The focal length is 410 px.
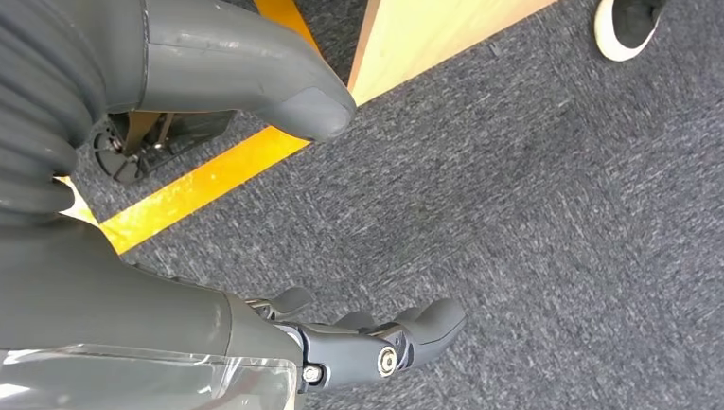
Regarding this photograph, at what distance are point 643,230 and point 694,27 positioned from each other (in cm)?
39.9

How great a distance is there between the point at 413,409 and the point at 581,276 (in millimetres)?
405

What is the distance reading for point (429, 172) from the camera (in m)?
0.74

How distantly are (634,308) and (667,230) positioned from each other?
0.535ft

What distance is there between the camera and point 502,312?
2.501 ft

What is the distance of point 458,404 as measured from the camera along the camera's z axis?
29.85 inches

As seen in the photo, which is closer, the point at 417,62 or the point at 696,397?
the point at 417,62

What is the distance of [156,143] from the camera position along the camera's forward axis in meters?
0.62

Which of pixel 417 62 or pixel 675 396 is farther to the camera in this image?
pixel 675 396

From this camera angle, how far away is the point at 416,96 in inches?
28.95

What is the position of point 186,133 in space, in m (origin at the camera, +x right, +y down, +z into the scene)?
(-0.289, -0.119, 0.669)

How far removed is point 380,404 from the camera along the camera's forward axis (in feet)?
2.44

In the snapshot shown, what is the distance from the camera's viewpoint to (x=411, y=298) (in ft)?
2.44

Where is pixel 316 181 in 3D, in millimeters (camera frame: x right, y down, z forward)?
(-80, -41, 721)

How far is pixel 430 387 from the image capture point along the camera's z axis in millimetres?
752

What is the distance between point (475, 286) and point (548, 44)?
466 mm

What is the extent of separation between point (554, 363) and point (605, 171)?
37.6cm

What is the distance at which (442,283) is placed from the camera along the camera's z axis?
749mm

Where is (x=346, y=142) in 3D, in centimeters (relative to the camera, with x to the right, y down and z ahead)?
(-2.7, -11.0, 72.5)

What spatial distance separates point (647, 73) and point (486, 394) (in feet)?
2.23
